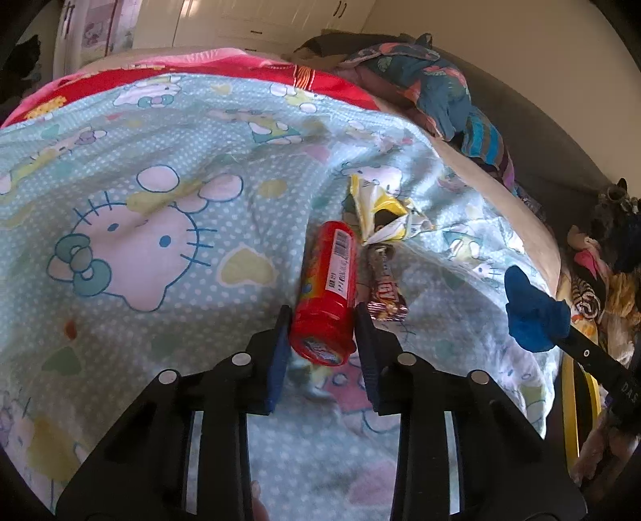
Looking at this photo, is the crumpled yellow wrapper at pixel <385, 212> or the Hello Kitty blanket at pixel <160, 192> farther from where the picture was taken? crumpled yellow wrapper
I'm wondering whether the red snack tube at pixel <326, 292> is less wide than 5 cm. yes
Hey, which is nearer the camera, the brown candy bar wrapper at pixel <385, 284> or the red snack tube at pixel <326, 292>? red snack tube
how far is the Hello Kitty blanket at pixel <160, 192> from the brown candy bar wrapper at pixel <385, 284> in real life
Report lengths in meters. 0.170
